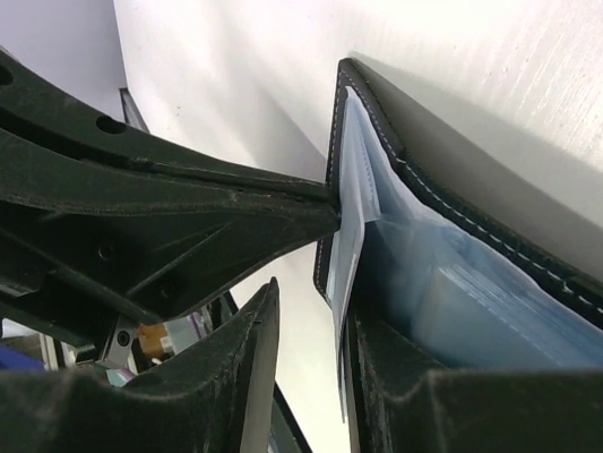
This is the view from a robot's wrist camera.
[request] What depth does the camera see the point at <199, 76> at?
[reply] 28.8 centimeters
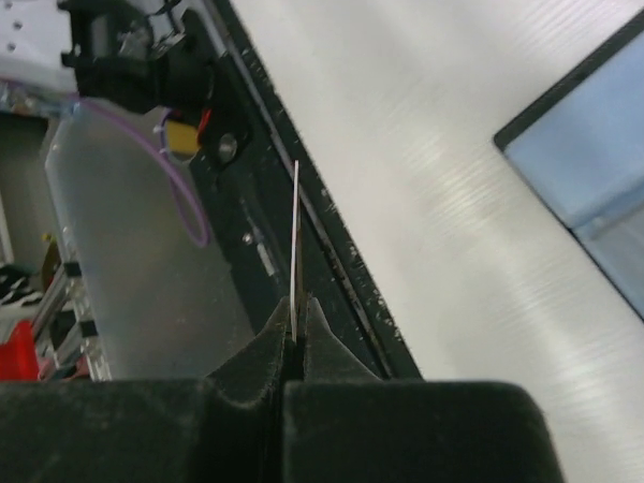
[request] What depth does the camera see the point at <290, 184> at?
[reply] 40.1 centimeters
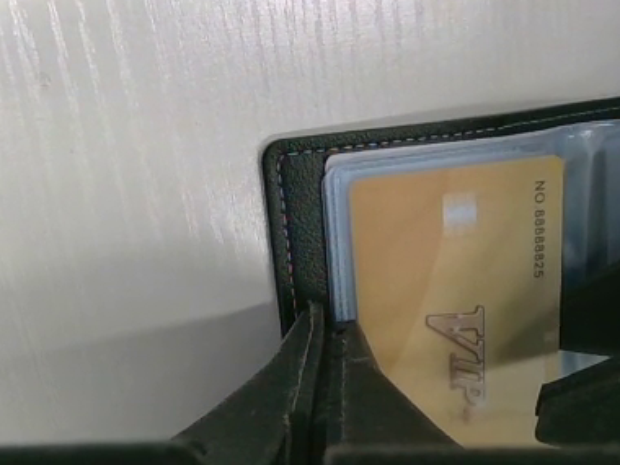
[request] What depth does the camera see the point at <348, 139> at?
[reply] 14.3 centimeters
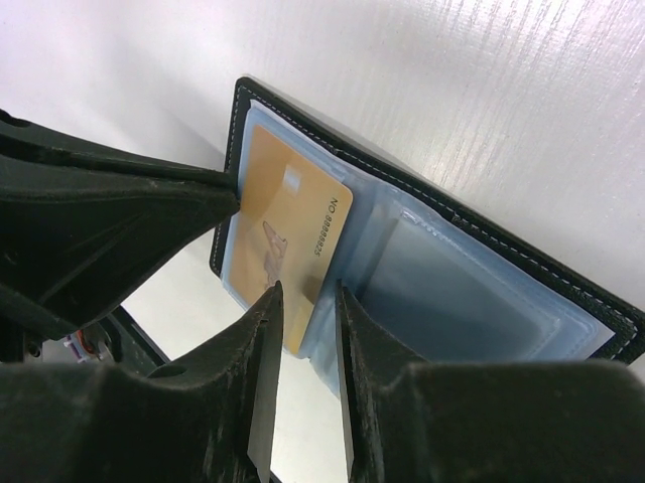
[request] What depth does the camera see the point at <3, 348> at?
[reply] 13.4 centimeters
